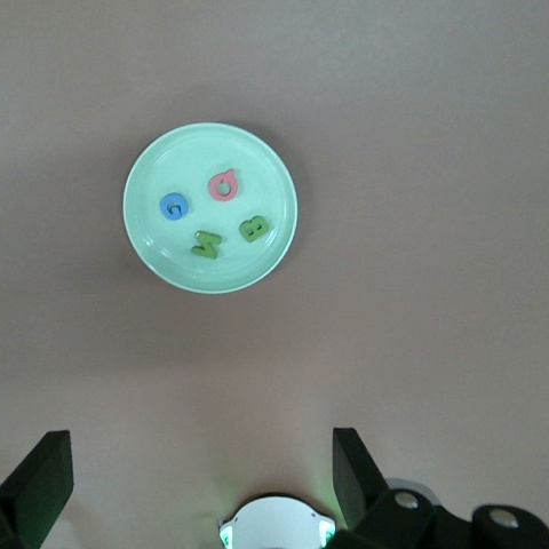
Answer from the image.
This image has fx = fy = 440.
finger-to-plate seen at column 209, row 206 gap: 38.6 cm
